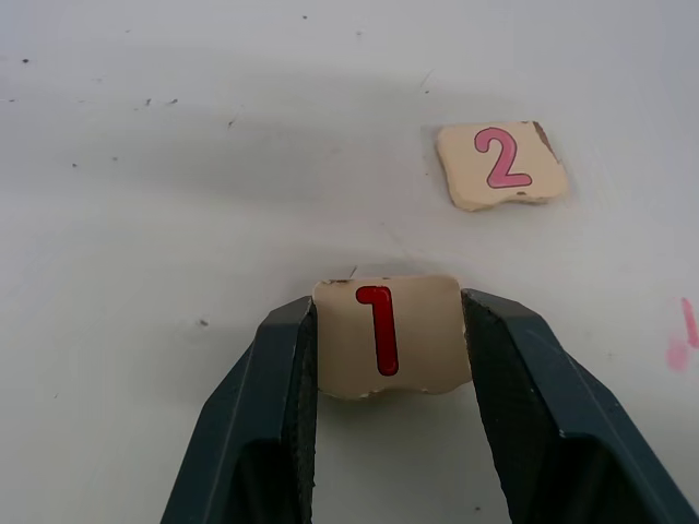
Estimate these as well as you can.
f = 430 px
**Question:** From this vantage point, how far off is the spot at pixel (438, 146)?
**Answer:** About 0.134 m

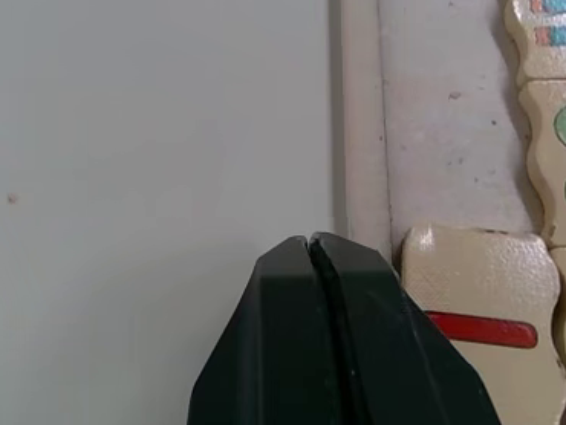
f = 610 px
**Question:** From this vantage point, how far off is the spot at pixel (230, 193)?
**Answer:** About 0.124 m

